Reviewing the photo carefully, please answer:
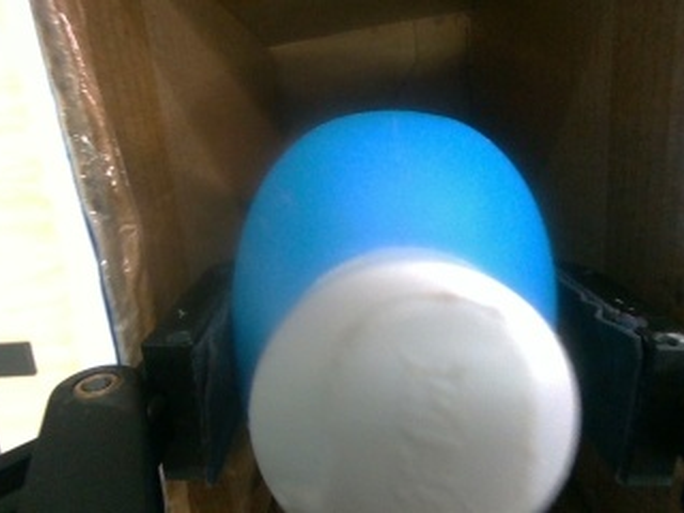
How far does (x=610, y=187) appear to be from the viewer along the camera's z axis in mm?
95

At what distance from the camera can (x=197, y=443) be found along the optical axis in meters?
0.068

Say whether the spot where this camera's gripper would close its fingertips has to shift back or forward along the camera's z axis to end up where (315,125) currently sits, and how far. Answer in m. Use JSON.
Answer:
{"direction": "forward", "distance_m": 0.107}

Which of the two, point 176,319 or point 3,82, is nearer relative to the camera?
point 176,319

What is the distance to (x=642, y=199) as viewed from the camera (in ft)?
0.278

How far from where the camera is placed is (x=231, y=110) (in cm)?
14.3

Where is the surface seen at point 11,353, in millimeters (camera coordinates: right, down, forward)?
(-200, 59, 284)

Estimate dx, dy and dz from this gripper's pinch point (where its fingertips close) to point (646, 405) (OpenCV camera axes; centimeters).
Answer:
(3.1, 1.4, -4.9)

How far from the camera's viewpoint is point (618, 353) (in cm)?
6.8

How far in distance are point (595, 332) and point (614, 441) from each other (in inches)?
0.66

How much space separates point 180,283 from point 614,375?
7.2cm

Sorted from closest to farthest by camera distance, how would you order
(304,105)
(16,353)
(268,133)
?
(268,133)
(304,105)
(16,353)

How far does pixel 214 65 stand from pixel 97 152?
0.068m

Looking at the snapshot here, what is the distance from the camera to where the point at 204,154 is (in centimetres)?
11.6

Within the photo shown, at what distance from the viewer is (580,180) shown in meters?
0.108

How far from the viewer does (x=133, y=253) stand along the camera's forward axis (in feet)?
0.258

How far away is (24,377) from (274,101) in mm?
233

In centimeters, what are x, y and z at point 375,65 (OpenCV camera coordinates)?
(1.5, -8.8, 21.3)

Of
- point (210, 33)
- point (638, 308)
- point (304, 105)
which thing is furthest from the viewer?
point (304, 105)

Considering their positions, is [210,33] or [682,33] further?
[210,33]

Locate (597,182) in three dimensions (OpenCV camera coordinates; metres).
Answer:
(0.056, -0.016, 0.101)

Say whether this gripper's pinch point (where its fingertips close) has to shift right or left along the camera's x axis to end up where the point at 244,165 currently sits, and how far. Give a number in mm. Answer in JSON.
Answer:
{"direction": "left", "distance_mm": 44}

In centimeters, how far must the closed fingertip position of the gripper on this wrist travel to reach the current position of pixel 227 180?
5.6

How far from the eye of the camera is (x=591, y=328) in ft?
0.243

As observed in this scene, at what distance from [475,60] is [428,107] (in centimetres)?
2.9

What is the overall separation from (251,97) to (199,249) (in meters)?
0.094

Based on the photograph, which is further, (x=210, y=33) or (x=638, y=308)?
(x=210, y=33)
